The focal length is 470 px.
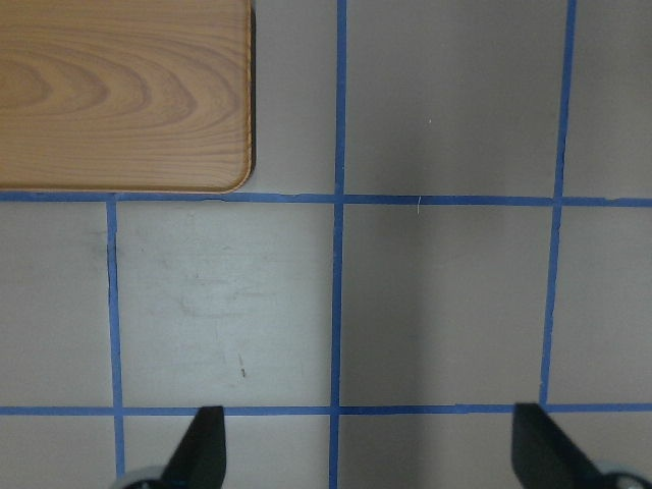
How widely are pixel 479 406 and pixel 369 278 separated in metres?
0.198

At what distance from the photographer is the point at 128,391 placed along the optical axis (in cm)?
52.0

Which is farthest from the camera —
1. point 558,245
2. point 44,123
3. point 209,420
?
point 558,245

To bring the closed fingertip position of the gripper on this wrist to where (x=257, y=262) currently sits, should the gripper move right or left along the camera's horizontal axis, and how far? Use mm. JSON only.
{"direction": "left", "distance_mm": 91}

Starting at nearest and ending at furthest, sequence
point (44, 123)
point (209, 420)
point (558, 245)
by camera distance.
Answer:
point (209, 420), point (44, 123), point (558, 245)

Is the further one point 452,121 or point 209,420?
point 452,121

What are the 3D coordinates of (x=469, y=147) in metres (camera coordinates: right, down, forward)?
(0.149, -0.104, 0.506)

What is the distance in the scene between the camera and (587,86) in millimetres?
504

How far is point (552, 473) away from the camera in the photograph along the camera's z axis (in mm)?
119

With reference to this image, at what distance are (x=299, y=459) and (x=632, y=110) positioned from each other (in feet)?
1.756

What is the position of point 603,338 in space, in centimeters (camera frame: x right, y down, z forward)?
(31.2, 10.9, 53.8)

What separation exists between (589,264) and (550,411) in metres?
0.175

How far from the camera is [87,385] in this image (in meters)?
0.517

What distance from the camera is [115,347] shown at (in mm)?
514

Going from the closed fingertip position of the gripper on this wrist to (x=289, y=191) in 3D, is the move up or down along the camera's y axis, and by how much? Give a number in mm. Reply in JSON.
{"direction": "up", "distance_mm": 115}

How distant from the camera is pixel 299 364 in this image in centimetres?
52.5

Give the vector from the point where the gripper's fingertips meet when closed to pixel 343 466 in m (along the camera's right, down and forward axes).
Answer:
(0.003, 0.197, 0.381)

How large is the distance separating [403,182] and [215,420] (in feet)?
1.329

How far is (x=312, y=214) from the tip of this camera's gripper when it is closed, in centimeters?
35.9

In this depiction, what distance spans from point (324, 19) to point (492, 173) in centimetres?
24.0

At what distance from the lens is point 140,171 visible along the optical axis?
19.39 inches

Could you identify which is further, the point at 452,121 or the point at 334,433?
the point at 334,433

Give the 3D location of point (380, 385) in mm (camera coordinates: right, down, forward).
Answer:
(56, 160, 532)

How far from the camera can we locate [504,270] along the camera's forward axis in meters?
0.523

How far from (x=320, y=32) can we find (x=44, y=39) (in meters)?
0.279

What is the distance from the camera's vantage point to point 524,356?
0.536m

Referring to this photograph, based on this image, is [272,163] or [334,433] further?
[334,433]
